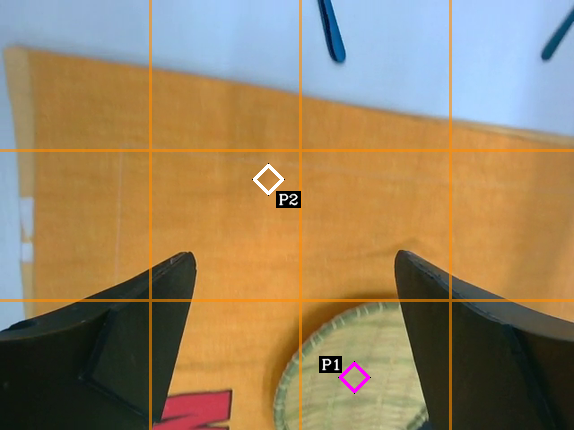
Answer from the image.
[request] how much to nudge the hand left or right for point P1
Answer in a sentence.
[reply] The lateral move that lines the hand up with point P1 is 5.8 cm to the right.
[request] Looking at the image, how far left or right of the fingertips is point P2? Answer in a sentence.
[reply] The side offset from the fingertips to point P2 works out to 1.8 cm to the left.
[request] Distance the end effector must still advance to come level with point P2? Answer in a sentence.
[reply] The forward offset of point P2 from the gripper's fingertips along the approach axis is 10.1 cm.
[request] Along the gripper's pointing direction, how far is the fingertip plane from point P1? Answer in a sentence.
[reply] Measured along the approach axis, the fingertips are short of point P1 by 1.4 cm.
